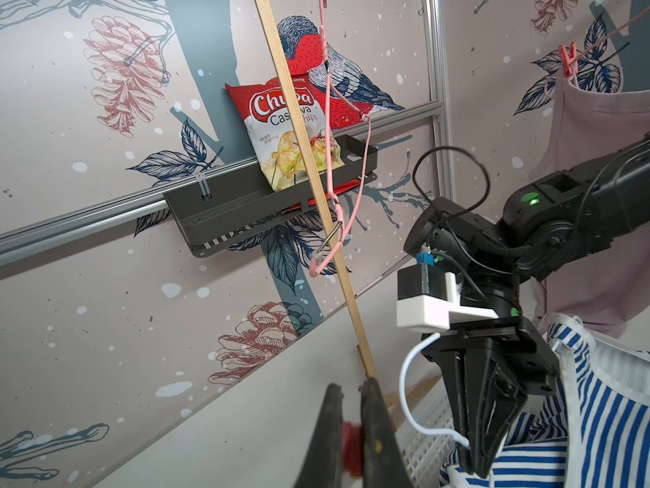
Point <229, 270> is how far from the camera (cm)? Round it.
65

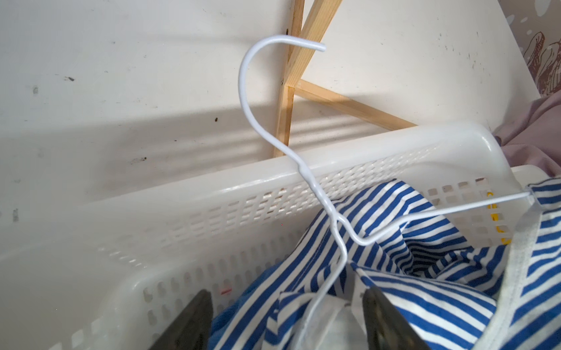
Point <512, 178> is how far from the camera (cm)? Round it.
19

